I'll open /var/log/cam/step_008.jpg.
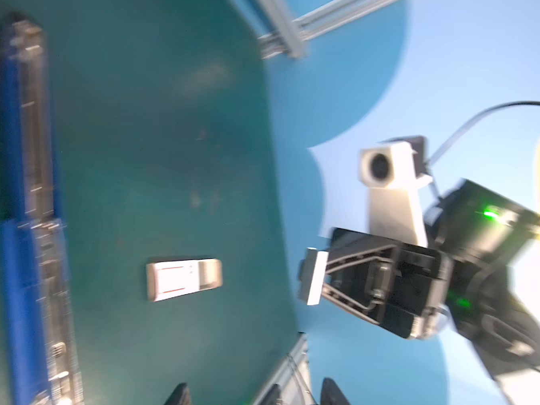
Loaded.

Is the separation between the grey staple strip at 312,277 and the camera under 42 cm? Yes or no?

yes

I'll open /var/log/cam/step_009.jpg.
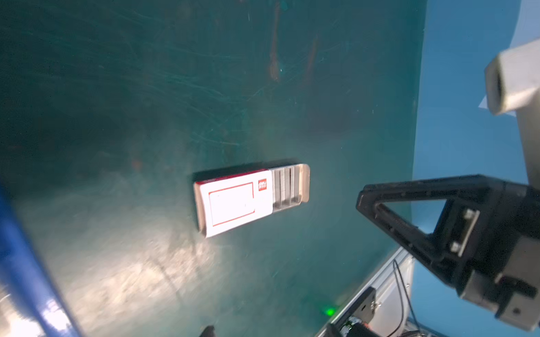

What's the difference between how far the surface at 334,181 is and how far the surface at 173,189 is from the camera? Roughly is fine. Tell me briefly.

About 13 cm.

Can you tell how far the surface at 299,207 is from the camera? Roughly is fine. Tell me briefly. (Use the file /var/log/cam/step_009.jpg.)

Close to 26 cm.

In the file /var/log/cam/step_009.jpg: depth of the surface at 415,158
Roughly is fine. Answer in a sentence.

Its depth is about 46 cm.

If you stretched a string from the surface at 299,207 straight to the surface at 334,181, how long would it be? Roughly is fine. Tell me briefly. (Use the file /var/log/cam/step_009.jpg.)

About 7 cm apart.

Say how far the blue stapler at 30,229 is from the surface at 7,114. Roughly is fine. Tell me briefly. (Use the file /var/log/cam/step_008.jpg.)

Somewhere around 8 cm.

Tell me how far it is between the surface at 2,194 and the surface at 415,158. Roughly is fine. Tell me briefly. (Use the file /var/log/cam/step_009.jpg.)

Best guess: 55 cm.

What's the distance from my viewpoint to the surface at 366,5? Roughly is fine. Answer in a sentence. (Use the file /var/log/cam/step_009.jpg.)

It's roughly 29 cm from the lens.

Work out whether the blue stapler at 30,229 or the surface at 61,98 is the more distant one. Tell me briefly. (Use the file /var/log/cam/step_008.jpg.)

Farther: the surface at 61,98

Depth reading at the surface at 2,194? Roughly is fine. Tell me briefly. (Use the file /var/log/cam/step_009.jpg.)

Roughly 11 cm.

